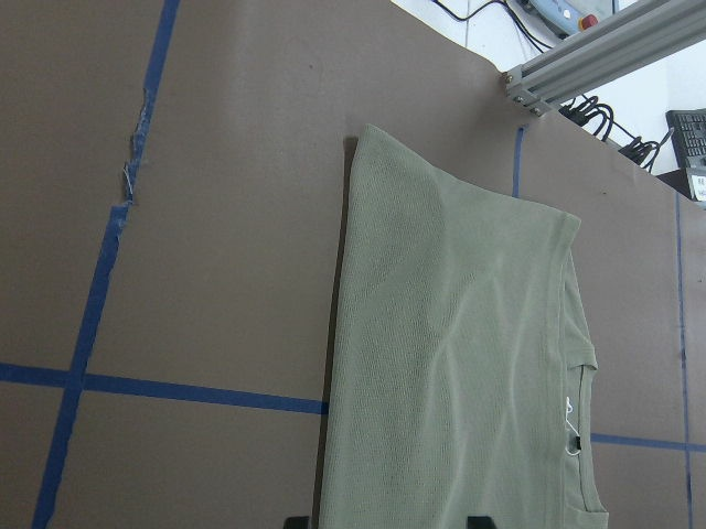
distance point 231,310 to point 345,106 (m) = 0.216
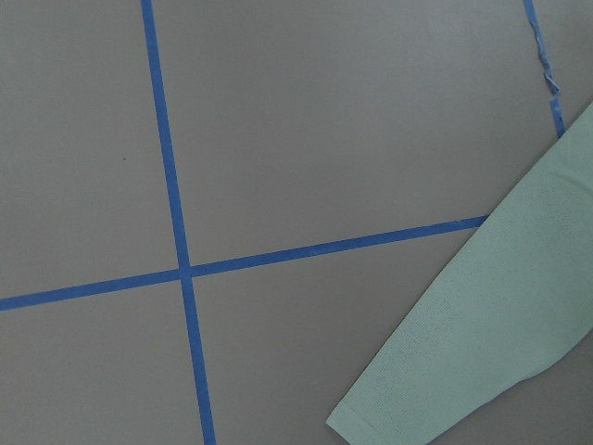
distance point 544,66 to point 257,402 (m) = 0.451
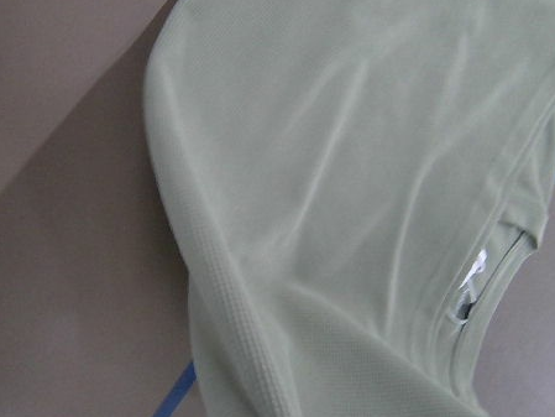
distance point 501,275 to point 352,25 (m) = 0.239
